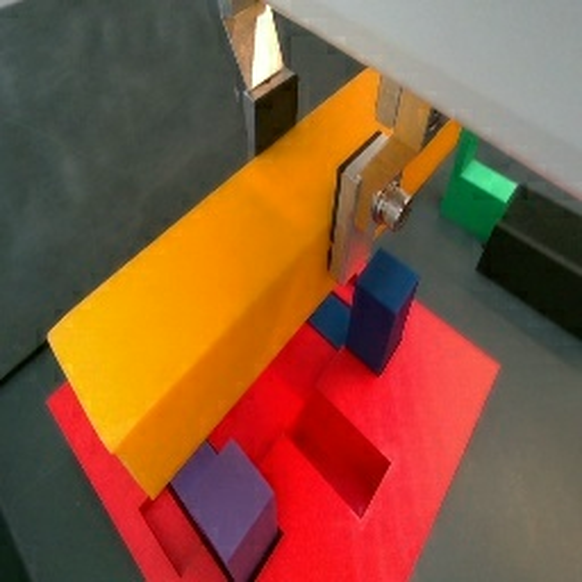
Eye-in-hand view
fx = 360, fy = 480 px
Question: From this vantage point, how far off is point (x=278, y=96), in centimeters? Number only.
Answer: 13

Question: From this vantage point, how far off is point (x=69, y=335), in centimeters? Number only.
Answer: 10

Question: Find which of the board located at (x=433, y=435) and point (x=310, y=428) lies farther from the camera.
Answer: point (x=310, y=428)

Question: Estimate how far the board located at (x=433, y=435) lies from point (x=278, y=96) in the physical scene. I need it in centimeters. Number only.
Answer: 19

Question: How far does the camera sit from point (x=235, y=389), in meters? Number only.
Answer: 0.12

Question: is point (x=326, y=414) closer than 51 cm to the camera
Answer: Yep.

